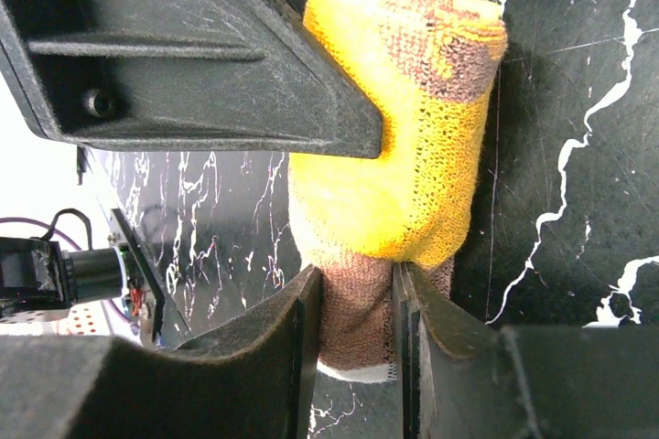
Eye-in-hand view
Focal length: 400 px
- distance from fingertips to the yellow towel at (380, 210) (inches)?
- approx 1.6in
